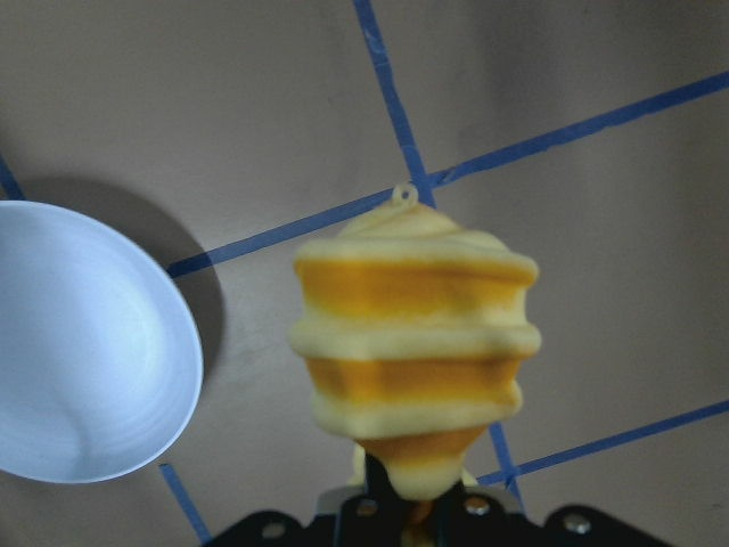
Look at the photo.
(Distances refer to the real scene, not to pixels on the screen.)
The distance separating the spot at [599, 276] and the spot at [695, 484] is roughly 0.212 m.
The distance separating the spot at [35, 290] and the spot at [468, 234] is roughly 0.336 m.
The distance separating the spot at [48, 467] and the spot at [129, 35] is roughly 0.298 m.
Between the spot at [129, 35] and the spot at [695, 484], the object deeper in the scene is the spot at [695, 484].
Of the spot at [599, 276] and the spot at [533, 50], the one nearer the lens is the spot at [533, 50].
